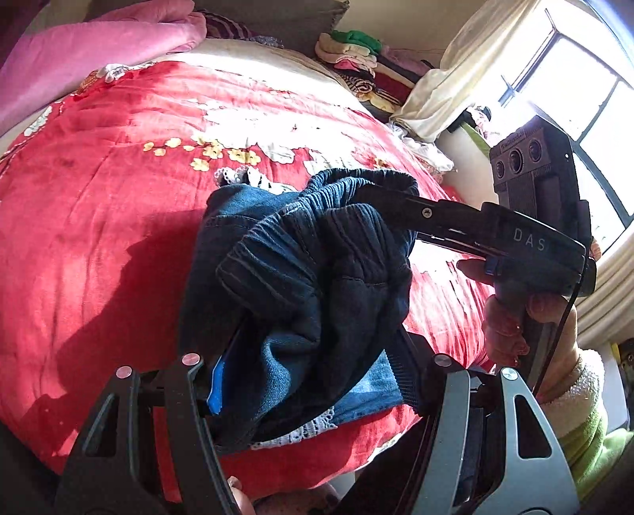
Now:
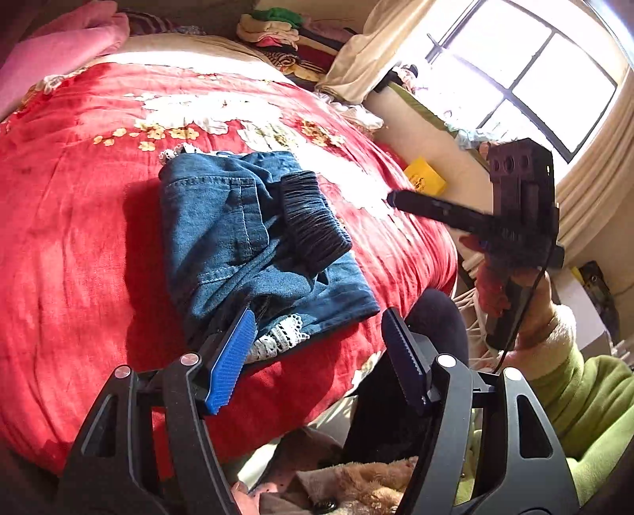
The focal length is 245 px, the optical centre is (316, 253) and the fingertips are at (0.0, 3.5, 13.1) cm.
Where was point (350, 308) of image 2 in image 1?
[387, 399]
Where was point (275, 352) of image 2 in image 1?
[299, 439]
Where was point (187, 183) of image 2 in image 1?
[232, 222]
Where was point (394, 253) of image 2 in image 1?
[448, 328]
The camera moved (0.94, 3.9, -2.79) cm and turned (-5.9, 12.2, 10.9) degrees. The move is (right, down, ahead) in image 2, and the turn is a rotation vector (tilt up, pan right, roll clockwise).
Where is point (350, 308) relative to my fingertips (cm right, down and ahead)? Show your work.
Same point in image 1: (387, 399)
Lens distortion: too large to triangulate
Depth ≈ 22.2 cm
Right of the camera ≈ 3.2 cm
Down from the camera ≈ 5.2 cm
Offset = (right, down, depth) - fingertips = (3.2, 5.2, 22.2) - (0.0, 3.5, 13.1) = (3.2, 1.7, 9.1) cm
Between the fingers? no
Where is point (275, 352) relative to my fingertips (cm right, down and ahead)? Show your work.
Same point in image 1: (299, 439)
Lens distortion: too large to triangulate
Depth ≈ 16.1 cm
Right of the camera ≈ -2.9 cm
Down from the camera ≈ 7.0 cm
Offset = (right, down, depth) - fingertips = (-2.9, 7.0, 16.1) - (0.0, 3.5, 13.1) = (-2.9, 3.5, 3.0) cm
Between the fingers? no
